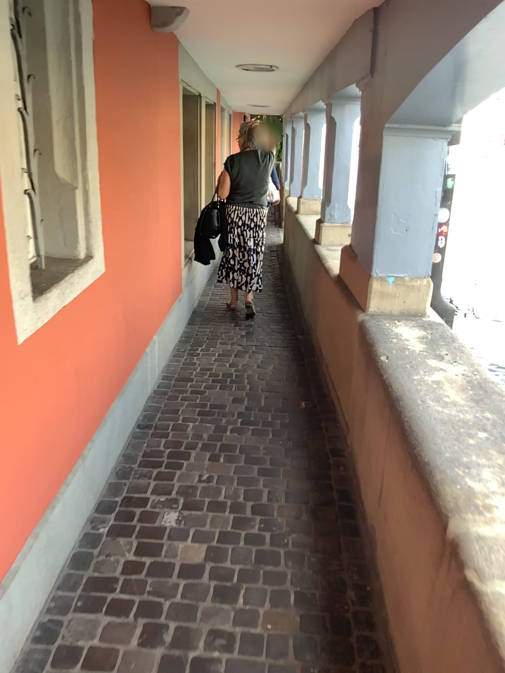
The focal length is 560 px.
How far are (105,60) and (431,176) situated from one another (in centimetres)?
152

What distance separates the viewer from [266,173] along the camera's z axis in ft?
15.5

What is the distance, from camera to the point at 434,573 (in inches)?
51.3

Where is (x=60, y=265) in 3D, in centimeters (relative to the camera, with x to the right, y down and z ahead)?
(-67, -22, 195)

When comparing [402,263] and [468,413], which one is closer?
[468,413]

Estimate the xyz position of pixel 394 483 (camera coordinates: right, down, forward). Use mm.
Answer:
(454, 491, 1772)

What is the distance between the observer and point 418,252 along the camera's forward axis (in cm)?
269

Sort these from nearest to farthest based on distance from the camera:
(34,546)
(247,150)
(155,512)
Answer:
(34,546) → (155,512) → (247,150)

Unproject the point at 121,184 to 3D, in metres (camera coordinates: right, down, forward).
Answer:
(-0.62, -0.69, 2.65)

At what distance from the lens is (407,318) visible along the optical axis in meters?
2.65

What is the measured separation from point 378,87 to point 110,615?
2315 millimetres

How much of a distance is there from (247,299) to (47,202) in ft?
9.51

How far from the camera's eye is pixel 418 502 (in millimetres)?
1465

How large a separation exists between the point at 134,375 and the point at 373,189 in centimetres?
154

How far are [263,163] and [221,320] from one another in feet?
4.50

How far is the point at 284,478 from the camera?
255cm

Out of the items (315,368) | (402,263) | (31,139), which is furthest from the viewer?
(315,368)

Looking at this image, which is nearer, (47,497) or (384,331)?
(47,497)

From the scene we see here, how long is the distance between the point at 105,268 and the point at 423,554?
1686 mm

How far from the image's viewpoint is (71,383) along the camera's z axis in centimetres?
199

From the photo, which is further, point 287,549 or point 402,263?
point 402,263

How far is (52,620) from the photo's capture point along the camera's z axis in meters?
1.75

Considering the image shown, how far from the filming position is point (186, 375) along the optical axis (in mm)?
3625
